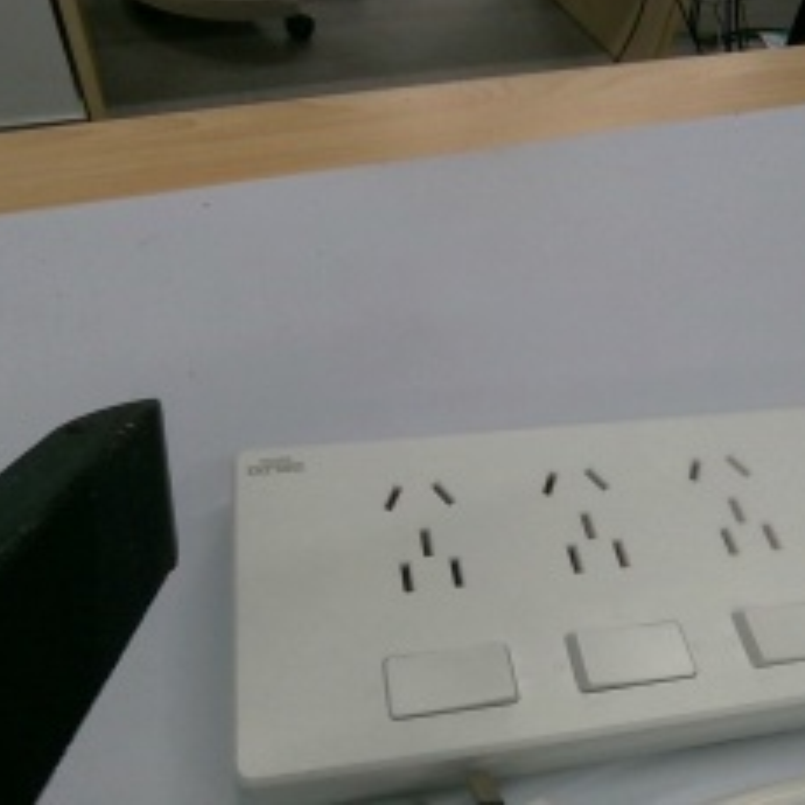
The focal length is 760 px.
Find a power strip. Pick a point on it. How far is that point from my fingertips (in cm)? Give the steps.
Where the fingertips would meet: pixel (488, 435), depth ~ 11.4 cm
Power strip: pixel (540, 600), depth ~ 18.9 cm
Forward = object depth - fingertip depth = 18.9 - 11.4 = 7.5 cm
Right of the fingertips ~ 1.9 cm
Down from the fingertips ~ 4.6 cm
Straight-line distance = sqrt(forward**2 + right**2 + down**2) = sqrt(7.5**2 + 1.9**2 + 4.6**2) = 9.0 cm
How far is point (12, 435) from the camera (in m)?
0.237
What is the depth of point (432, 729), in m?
0.167
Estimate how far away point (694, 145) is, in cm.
38.3
